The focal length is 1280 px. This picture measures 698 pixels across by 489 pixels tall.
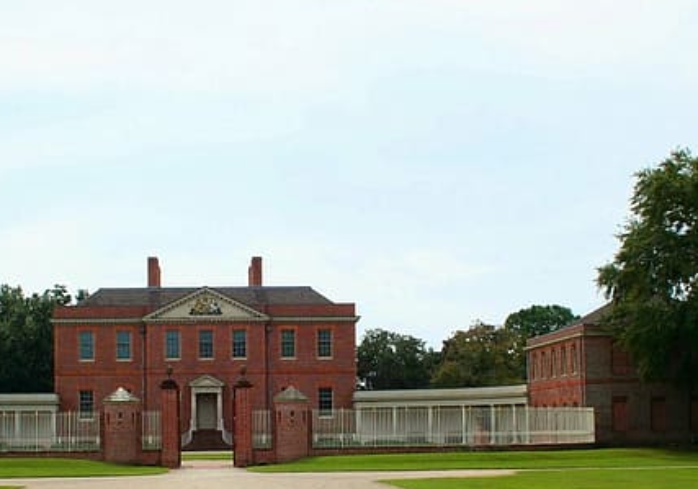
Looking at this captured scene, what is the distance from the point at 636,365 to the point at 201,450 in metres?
21.3

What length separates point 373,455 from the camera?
4811cm

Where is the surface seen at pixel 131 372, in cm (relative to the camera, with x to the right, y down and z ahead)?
(-1145, 671, 6667)

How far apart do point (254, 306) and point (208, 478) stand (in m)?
32.4

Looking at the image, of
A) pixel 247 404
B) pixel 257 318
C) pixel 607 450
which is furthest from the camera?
pixel 257 318

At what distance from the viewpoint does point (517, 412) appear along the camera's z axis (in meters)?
54.4

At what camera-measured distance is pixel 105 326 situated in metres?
66.7

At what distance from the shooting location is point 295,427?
1799 inches

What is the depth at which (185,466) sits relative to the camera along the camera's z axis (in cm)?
4634

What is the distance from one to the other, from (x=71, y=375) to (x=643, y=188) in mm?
30203

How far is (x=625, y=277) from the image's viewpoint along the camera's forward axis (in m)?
56.7

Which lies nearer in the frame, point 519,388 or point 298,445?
point 298,445

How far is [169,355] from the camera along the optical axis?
66944 millimetres

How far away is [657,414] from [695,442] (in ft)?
8.37

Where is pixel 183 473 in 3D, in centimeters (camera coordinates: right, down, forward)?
(-525, 730, 4030)

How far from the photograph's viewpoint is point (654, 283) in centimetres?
5532

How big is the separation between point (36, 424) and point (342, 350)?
2225cm

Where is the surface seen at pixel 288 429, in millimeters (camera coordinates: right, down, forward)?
(-2146, 6575, 45417)

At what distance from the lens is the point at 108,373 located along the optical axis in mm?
66530

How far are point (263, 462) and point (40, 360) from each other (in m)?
36.6

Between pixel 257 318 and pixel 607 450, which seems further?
pixel 257 318

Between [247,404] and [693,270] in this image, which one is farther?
[693,270]

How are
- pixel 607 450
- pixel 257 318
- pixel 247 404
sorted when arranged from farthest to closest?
pixel 257 318 → pixel 607 450 → pixel 247 404
